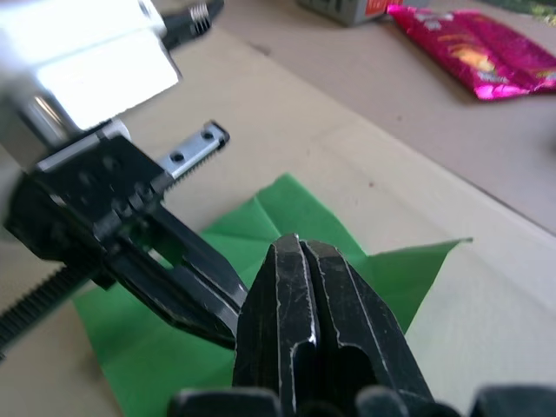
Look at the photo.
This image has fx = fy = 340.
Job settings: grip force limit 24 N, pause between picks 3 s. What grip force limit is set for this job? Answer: 24 N
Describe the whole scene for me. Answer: A black robotic gripper reaches over a green sheet lying on a pale, beige surface. A shiny pink packet lies at the top right, next to part of a grey box-like object at the top edge. Part of another mechanical device, black and silver with a toothed strip, is blurred on the left.
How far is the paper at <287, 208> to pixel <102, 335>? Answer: 4.5 inches
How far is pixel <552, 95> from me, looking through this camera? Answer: 11.4 inches
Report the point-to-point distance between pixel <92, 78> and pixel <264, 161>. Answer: 5.6 inches
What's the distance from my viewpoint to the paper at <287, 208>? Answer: 8.0 inches
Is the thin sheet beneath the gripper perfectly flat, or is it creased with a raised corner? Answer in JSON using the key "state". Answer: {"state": "creased with a raised corner"}
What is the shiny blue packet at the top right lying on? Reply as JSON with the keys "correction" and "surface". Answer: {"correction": "the shiny packet is pink, not blue", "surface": "a pale, beige surface"}
